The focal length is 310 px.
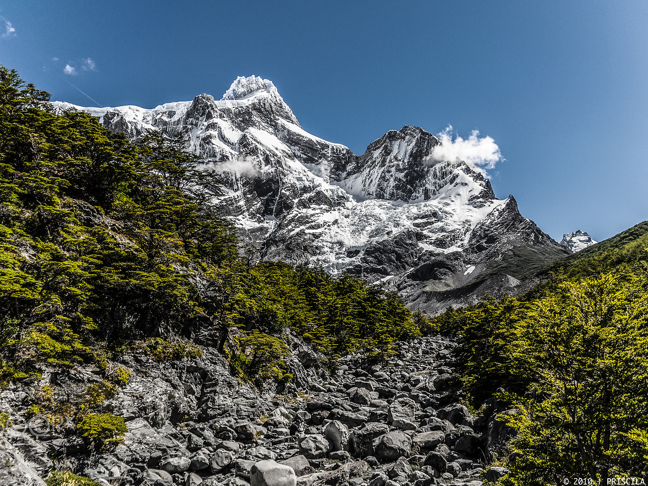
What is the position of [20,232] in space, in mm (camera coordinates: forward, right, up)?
(15598, -15323, 501)

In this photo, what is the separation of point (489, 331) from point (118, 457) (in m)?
28.3

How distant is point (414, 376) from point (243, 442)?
2339 cm

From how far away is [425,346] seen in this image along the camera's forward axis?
57.2m

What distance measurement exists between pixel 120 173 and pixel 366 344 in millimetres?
34009

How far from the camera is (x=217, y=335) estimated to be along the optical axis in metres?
24.5

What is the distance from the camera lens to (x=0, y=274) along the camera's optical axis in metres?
13.1

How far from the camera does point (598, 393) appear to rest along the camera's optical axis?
8809 mm

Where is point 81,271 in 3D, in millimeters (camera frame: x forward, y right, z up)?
(16309, -12842, -1509)

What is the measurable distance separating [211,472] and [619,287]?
21026 mm

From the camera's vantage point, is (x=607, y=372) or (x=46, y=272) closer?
(x=607, y=372)

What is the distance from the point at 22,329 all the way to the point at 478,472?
20.8 m

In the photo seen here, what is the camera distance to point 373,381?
3086cm

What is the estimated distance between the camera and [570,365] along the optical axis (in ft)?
31.8

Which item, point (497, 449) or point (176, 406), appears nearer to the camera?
point (497, 449)

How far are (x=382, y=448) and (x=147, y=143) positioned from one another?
117 feet

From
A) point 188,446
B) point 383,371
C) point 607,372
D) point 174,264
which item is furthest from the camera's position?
point 383,371

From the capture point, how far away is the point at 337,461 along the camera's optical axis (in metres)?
15.3

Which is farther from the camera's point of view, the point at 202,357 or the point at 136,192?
the point at 136,192

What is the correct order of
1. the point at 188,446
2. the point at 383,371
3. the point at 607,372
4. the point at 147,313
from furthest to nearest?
the point at 383,371 → the point at 147,313 → the point at 188,446 → the point at 607,372

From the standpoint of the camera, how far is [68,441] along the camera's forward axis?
12.3 metres

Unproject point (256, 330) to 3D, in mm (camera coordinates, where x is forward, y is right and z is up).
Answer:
(27257, -5970, -7834)

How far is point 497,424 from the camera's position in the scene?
601 inches
